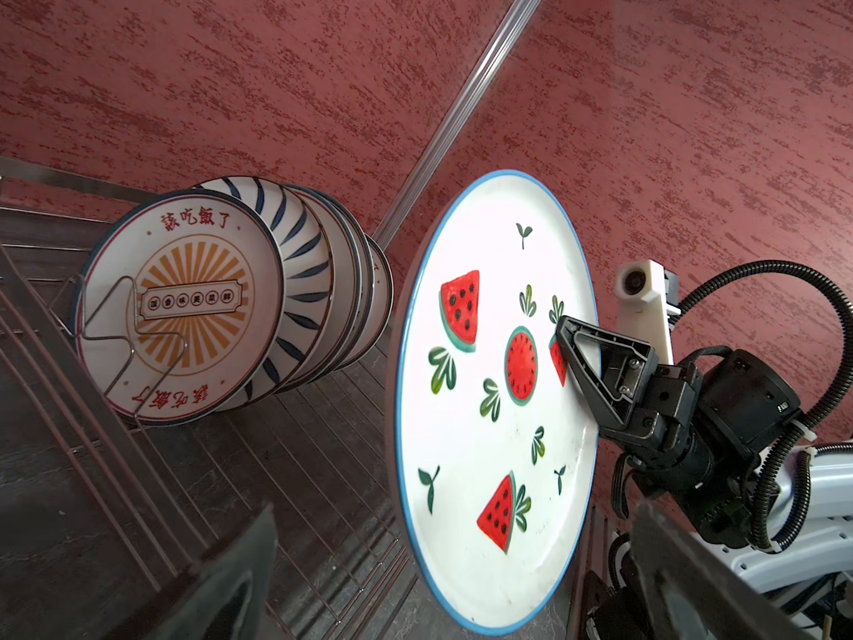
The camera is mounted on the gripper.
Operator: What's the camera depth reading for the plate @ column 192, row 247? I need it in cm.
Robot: 30.7
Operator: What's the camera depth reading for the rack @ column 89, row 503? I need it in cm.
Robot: 23.8
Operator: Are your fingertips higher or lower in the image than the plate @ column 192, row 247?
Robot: lower
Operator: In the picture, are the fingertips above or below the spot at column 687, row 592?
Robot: above
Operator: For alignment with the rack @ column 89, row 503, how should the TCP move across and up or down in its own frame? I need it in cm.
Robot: left 24.0 and down 12.2
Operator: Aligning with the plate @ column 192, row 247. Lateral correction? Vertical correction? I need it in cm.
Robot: left 21.9 and up 0.0
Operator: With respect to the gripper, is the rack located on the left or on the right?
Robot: left
